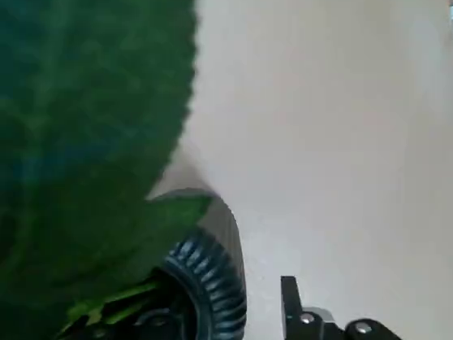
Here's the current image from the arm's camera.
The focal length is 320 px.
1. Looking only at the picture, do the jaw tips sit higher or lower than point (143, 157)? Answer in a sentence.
The jaw tips are lower in the picture.
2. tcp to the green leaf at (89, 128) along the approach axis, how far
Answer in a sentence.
The green leaf at (89, 128) lies ahead of the gripper tips, along the gripper axis, by 11.0 cm.
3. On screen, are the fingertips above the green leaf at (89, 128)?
No.
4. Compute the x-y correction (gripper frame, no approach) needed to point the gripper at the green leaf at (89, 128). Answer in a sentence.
To line the gripper up with the green leaf at (89, 128) in its own frame, it should move 13.2 cm to the left and 8.4 cm up.
